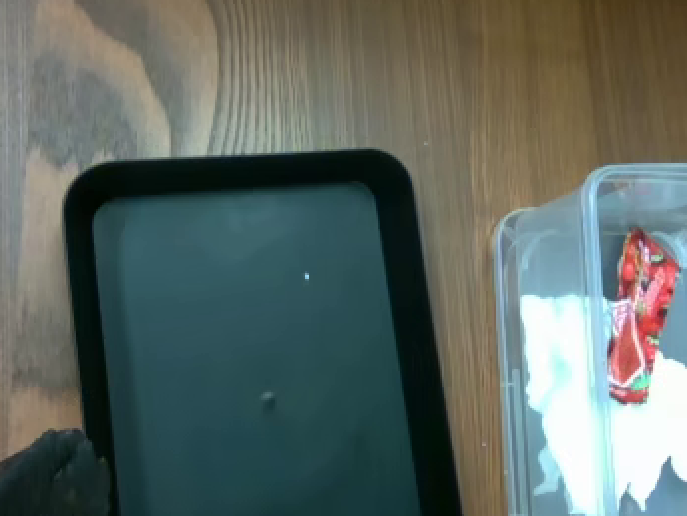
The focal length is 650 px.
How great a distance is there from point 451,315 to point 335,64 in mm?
180

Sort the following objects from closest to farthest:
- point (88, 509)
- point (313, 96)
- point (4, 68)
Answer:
point (88, 509) → point (4, 68) → point (313, 96)

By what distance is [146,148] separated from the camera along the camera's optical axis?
381mm

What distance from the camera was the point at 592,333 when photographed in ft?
1.12

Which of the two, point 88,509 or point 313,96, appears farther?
point 313,96

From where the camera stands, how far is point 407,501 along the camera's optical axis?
0.40 metres

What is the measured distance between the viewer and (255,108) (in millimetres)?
401

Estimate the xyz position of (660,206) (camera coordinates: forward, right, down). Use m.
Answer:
(0.428, 0.221, -0.036)

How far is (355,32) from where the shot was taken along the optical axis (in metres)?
0.42

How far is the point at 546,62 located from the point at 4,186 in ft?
1.19

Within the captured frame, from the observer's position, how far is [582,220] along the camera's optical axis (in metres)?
0.34

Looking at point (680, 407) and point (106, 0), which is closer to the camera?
point (106, 0)

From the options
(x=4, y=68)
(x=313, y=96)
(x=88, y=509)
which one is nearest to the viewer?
(x=88, y=509)

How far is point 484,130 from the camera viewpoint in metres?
0.44

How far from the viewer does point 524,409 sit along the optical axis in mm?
421

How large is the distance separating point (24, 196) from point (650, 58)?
0.46 m

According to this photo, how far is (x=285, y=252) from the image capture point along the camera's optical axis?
0.40 metres

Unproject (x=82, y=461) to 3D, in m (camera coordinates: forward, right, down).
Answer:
(0.096, -0.036, 0.029)

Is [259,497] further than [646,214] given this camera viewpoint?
No

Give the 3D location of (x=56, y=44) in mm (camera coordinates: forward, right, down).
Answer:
(375, -159, -120)

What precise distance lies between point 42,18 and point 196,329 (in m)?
0.19

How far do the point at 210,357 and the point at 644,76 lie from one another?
0.39 metres

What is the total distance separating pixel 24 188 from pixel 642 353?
1.281ft
